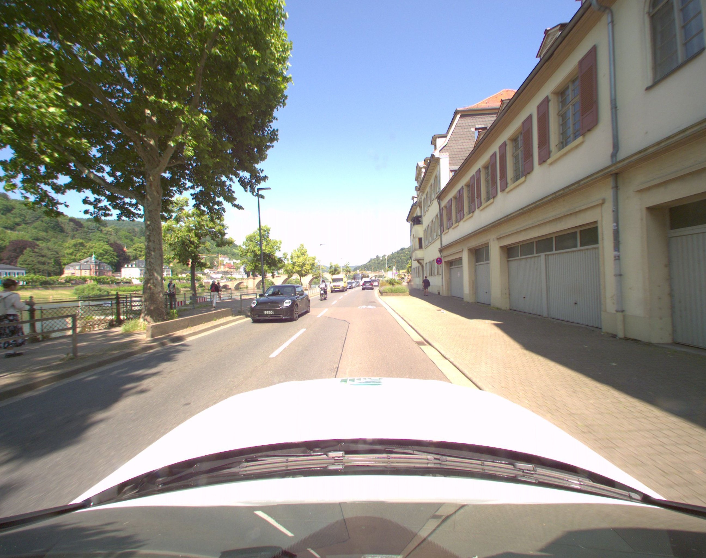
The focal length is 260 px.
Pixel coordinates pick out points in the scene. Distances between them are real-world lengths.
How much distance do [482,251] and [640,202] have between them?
8.89m

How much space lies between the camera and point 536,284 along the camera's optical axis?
9.61 metres

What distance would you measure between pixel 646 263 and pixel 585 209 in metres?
2.06

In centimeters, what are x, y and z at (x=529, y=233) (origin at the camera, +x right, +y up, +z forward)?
(612, 156, 943)

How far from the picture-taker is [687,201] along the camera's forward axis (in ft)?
16.3

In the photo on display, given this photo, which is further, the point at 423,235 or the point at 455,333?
the point at 423,235

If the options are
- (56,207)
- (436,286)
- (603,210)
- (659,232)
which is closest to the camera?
(659,232)

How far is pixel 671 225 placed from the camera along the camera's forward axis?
211 inches

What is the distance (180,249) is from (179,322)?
486 inches

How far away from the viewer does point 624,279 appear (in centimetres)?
593

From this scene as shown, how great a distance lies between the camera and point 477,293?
50.0 ft

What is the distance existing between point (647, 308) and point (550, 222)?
364 cm

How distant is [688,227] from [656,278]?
1.07 m

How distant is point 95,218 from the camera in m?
12.2

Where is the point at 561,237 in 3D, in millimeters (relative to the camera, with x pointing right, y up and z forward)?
(6368, 1229, 8254)

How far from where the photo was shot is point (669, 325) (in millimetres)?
5406

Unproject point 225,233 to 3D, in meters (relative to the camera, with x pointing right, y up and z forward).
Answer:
(-10.47, 3.39, 20.83)

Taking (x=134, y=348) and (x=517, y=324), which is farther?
(x=517, y=324)

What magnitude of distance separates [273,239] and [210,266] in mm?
13261

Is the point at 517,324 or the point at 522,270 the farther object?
the point at 522,270

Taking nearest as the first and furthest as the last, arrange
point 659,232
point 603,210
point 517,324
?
point 659,232, point 603,210, point 517,324

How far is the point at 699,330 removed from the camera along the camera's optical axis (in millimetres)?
4894

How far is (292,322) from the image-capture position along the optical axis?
31.8 ft
